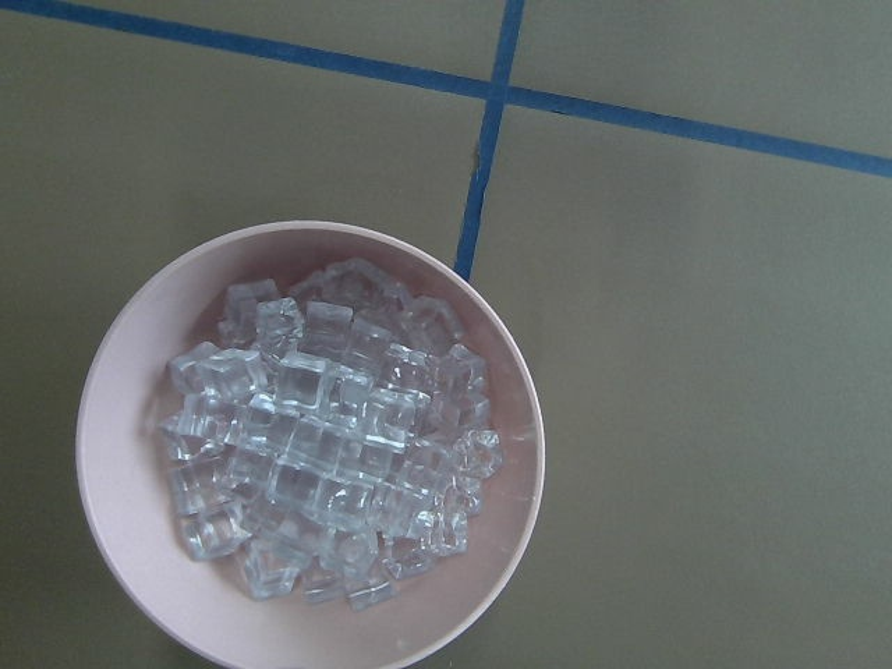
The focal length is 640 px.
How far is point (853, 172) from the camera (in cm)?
36.2
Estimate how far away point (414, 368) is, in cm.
32.5
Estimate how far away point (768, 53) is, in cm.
35.9
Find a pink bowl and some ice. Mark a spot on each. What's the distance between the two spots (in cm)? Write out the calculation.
Pink bowl: at (197, 600), depth ≈ 30.7 cm
Ice: at (215, 535), depth ≈ 32.7 cm
Gap in the image plane ≈ 2.5 cm
Depth gap = 32.7 - 30.7 = 2.0 cm
Total distance = √(gap in the image plane² + depth gap²) = √(2.5² + 2.0²) = 3.2 cm
